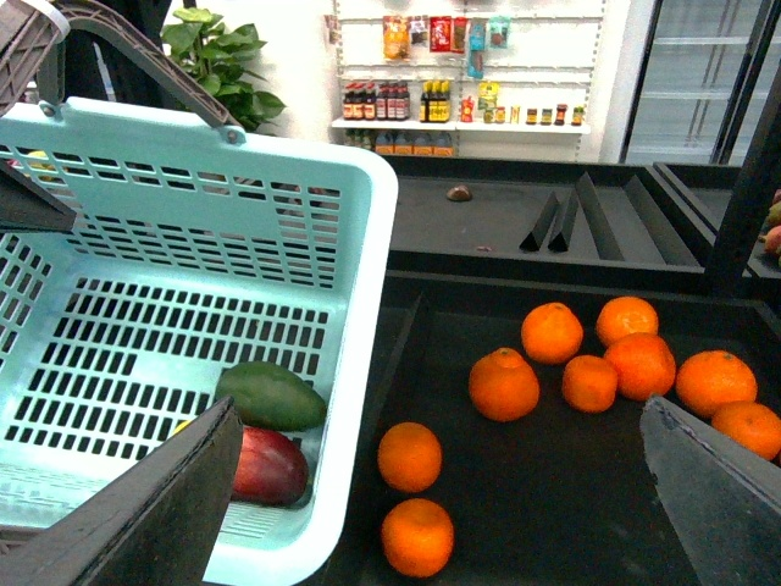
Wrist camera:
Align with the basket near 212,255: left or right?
The answer is left.
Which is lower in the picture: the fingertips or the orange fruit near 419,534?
The orange fruit near 419,534 is lower in the picture.
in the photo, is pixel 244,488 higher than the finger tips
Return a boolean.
False.
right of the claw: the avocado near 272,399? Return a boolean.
False
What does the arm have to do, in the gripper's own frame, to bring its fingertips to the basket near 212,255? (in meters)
The TCP reaches the basket near 212,255 after a tool-frame translation of 0.180 m to the left, 0.127 m down and 0.345 m forward.
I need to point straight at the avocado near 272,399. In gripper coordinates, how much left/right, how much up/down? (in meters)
It's 0.111 m to the left and 0.214 m down.
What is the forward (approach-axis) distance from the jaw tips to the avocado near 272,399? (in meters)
Close to 0.241 m.
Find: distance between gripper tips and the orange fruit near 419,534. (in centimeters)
42.5 cm, roughly.
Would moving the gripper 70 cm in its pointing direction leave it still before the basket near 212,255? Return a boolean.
False
